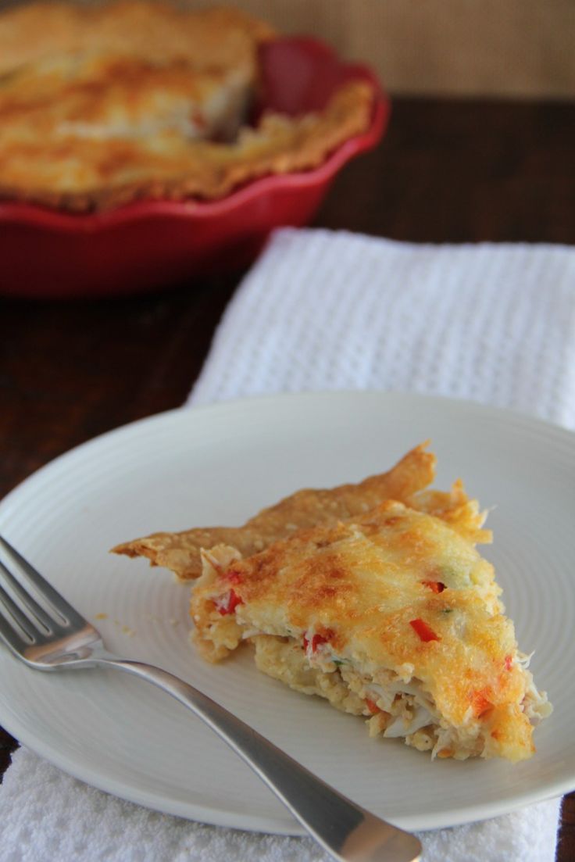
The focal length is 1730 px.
> Bigger object, the flaky crust at [288, 516] or the baked pie at [371, 609]? answer pls
The baked pie is the larger one.
> What is the direct line distance between the flaky crust at [288, 516] and the baked pie at [371, 609]?
It comes to 79mm.
